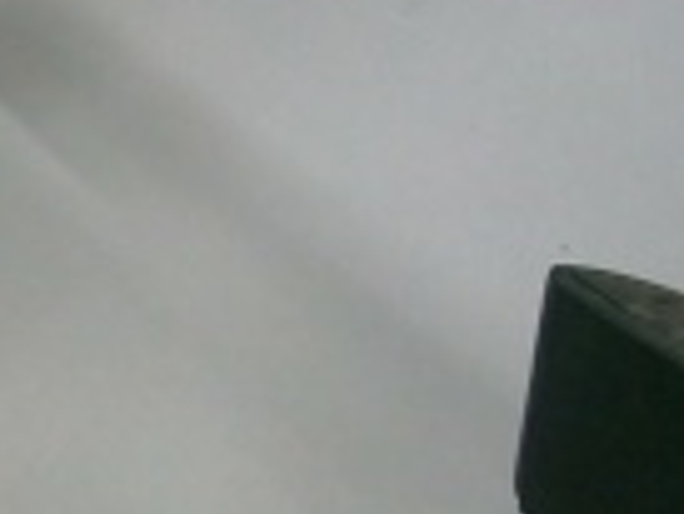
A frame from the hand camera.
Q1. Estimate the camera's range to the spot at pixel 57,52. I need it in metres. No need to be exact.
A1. Maybe 0.25 m.

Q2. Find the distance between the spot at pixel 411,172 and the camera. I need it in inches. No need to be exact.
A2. About 8 in from the camera.

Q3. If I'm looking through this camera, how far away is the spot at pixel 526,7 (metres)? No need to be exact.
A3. Roughly 0.23 m.

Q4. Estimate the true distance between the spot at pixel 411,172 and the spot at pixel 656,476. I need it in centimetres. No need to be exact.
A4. 12 cm

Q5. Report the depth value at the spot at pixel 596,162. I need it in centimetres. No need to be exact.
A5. I'd say 20 cm.

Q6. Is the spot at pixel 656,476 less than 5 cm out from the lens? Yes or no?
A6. no

